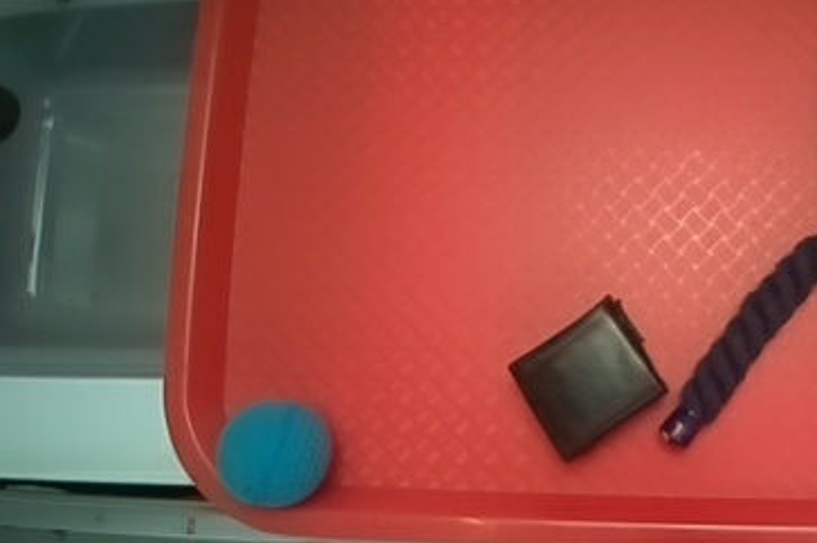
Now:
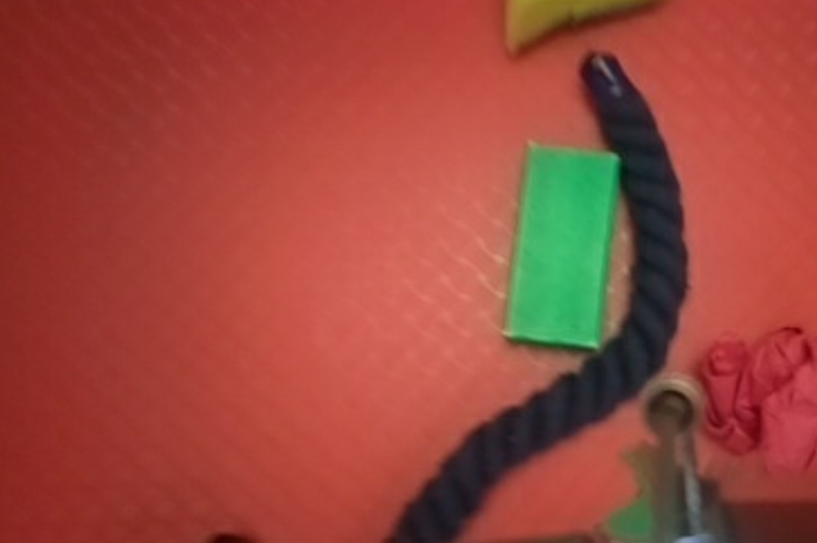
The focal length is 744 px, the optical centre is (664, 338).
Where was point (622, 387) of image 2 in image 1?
out of view
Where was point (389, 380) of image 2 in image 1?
[736, 201]
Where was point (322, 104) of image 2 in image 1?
out of view
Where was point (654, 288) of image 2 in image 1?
out of view
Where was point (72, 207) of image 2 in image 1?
[500, 55]
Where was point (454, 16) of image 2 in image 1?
out of view
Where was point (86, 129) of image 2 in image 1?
out of view
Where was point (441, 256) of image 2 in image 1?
[780, 112]
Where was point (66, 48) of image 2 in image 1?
out of view
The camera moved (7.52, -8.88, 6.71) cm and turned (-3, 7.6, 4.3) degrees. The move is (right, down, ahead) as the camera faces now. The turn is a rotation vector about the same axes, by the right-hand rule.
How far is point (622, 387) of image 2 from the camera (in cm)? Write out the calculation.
Same point in image 1: out of view, so can't triangulate
Estimated depth ≈ 24.6 cm
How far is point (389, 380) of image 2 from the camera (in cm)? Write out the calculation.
Same point in image 1: (736, 201)
Lens distortion: small
Corrected for the turn = (736, 201) rotated by (3, -7.6, -4.3) degrees = (625, 159)
Disparity in x = 625 − 389 = 236 px
Pixels from centre = 625 − 664 = -39 px
Depth = (focal length × move right − pixels from centre × move ahead) ÷ disparity = (744 × 7.52 − (-39) × 6.71) ÷ 236 = (5594.88 − (-261.69)) ÷ 236 = 5856.57 ÷ 236 = 24.8 cm
